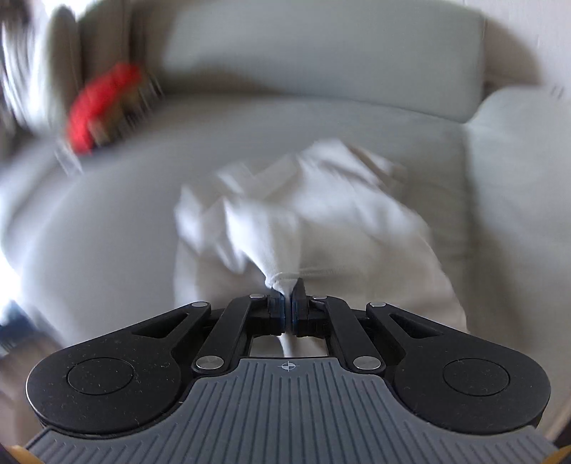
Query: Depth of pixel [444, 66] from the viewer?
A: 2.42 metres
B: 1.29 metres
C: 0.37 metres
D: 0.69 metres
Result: C
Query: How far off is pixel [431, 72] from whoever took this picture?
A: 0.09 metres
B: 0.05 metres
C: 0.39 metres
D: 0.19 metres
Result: C
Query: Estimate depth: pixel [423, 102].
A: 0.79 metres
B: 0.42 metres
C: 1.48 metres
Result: B
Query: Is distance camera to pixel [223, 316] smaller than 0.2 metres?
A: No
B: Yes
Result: B
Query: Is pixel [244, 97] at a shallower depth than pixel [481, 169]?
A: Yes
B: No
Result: B
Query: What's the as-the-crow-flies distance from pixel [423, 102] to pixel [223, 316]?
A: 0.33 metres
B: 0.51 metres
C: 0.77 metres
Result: B
